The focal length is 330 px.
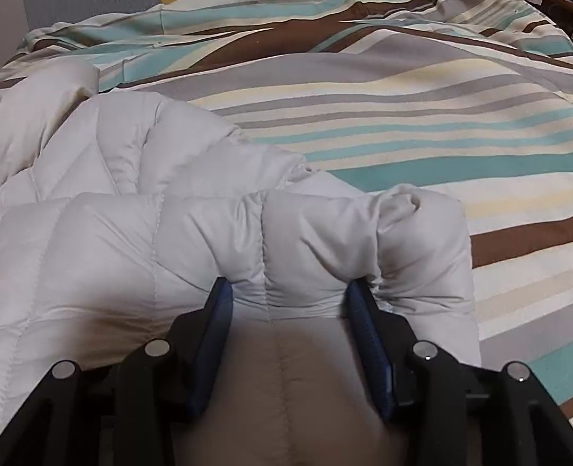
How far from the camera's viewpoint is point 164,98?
0.157 m

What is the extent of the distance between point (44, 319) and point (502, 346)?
17.4 cm

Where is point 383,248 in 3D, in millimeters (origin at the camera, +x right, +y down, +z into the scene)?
(32, 5, 104)

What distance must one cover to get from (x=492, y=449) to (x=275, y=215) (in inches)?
3.86

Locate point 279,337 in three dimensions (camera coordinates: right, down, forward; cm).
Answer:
(-0.2, 3.6, 10.8)

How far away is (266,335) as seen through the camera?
10.9 cm

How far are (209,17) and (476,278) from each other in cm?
69.2

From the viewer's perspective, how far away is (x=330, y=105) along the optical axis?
196 mm

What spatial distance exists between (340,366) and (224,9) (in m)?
0.719

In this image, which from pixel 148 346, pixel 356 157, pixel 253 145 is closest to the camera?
pixel 148 346

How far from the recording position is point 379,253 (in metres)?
0.105

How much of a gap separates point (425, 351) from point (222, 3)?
74.6 centimetres

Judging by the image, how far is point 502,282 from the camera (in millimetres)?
122

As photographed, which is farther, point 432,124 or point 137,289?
point 432,124

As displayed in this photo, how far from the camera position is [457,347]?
95 millimetres

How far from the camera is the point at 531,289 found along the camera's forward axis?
4.58 inches

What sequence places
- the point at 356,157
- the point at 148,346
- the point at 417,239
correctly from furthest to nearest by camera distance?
the point at 356,157 → the point at 417,239 → the point at 148,346

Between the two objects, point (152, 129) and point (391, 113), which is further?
point (391, 113)

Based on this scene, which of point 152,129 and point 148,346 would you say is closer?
point 148,346

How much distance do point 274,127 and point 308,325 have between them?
0.124 m

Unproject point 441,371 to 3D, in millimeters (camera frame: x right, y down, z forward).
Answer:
(37, 34, 68)

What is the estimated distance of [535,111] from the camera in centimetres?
17.2

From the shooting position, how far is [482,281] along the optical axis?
0.123 m
